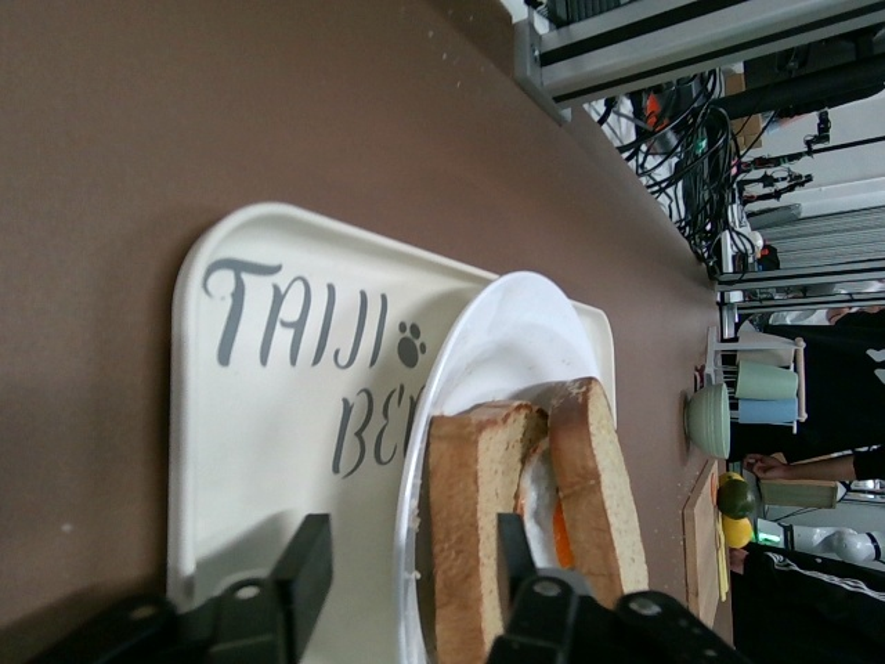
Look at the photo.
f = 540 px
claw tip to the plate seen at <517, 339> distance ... 13 cm
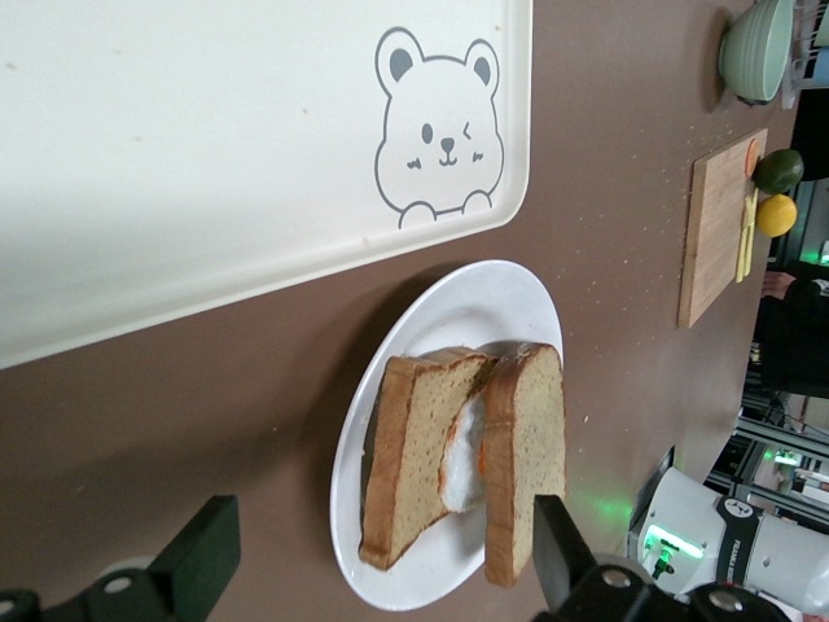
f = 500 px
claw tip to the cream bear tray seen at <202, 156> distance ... 15 cm
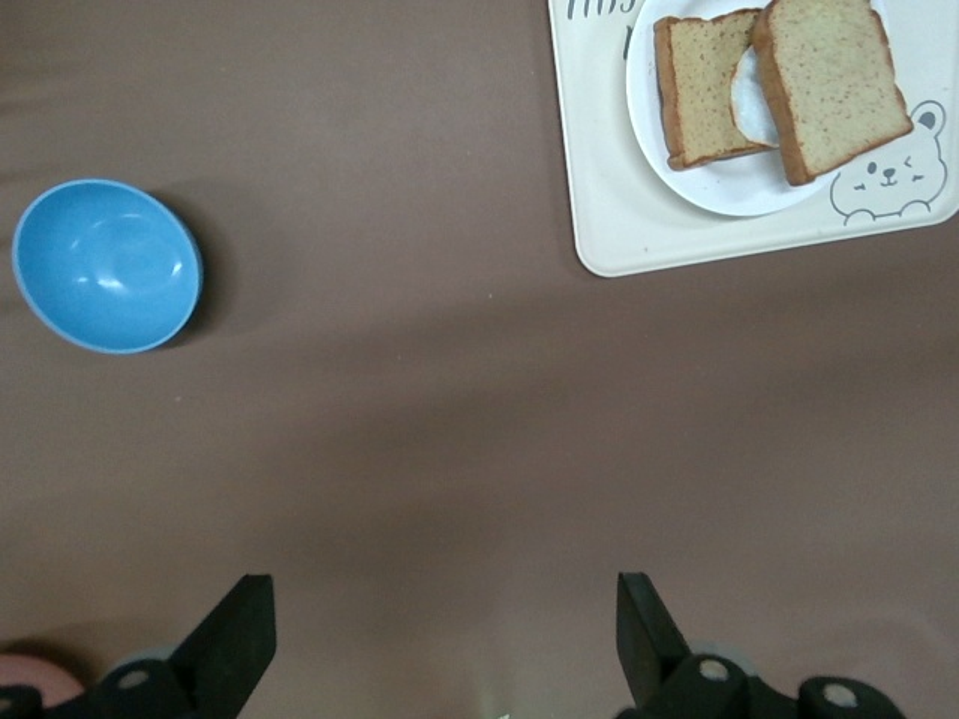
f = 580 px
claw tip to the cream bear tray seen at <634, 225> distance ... 43 cm
